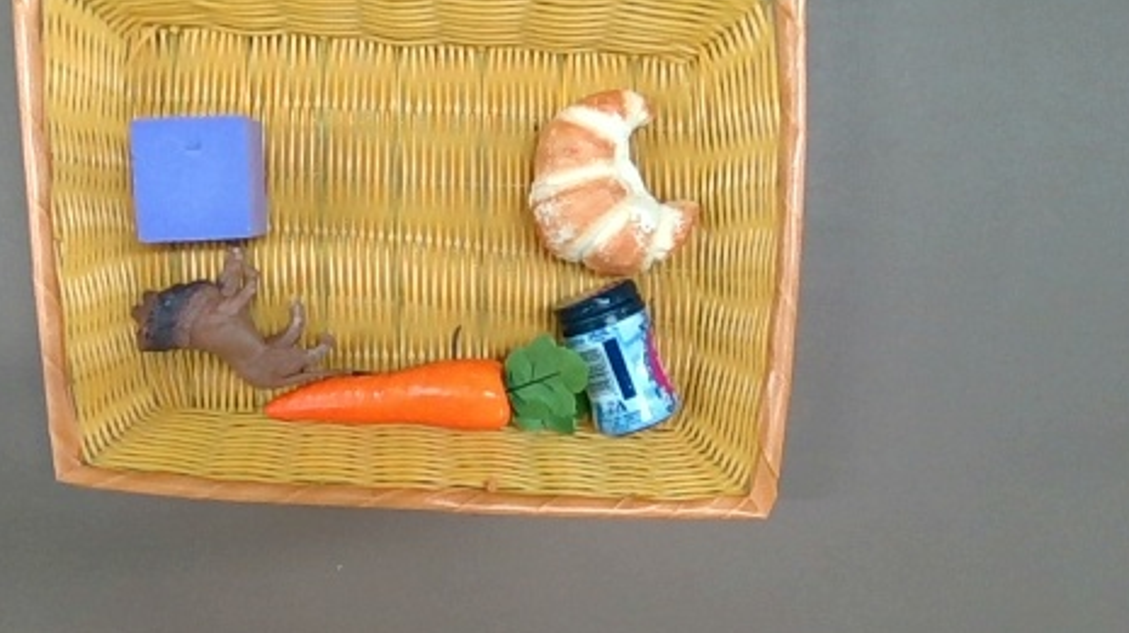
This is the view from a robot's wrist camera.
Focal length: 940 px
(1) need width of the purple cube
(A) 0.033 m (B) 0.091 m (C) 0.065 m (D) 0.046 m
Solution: (C) 0.065 m
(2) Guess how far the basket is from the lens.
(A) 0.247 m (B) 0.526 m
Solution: (B) 0.526 m
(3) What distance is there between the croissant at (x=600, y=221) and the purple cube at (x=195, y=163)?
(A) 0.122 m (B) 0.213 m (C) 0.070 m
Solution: (B) 0.213 m
